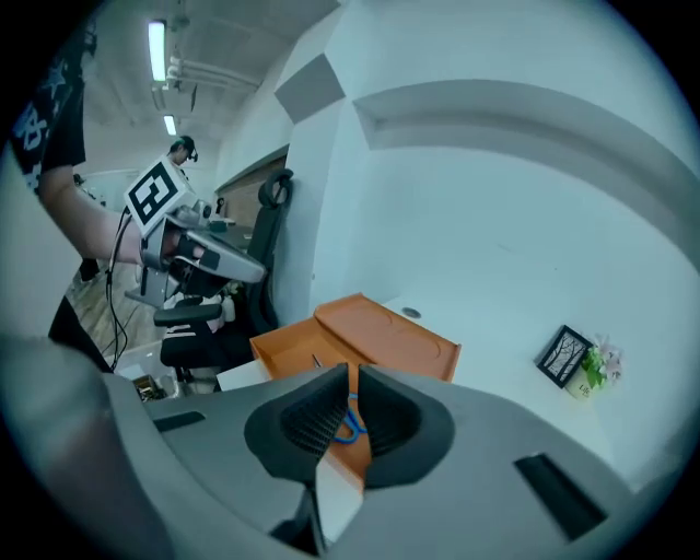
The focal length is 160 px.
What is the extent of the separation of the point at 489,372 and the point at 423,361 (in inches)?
11.24

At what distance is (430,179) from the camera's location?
573 millimetres

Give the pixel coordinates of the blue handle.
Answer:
[350,429]

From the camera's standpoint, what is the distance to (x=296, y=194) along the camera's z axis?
792mm

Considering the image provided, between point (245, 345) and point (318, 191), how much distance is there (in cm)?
86.7

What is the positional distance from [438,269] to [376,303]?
34.7cm

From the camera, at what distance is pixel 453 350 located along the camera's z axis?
29.5 cm

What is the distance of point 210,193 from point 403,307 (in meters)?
6.13

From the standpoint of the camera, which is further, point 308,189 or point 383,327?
point 308,189

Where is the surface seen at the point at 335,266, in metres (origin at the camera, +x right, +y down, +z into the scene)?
(-0.083, -0.074, 0.843)

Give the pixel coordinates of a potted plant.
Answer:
(596, 365)

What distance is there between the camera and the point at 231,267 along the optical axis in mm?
172

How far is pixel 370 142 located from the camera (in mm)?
685

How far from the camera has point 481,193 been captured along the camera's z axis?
0.46 metres

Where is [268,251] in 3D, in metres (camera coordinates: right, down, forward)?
(-0.350, -0.125, 0.650)

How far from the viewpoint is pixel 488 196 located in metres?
0.45

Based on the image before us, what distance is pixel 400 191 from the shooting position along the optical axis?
663mm

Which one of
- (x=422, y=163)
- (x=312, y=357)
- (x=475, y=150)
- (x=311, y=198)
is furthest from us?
(x=311, y=198)

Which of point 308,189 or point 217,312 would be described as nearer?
point 217,312
